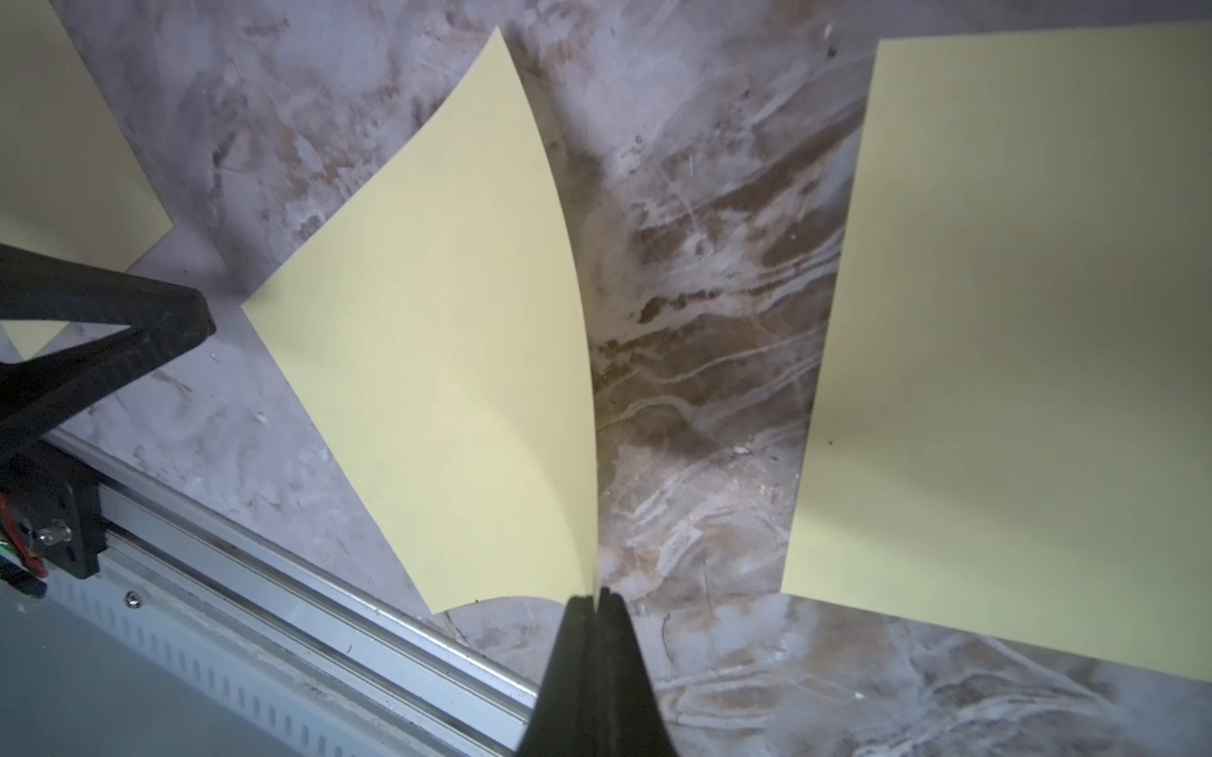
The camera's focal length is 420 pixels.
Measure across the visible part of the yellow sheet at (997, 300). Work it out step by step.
Real size ≈ 14.9 cm
Edge pixels: (997, 35), (997, 635)
Size in pixels = 635 − 35 = 600 px
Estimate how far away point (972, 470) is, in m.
0.12
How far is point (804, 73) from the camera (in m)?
0.10
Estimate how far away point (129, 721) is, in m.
0.29
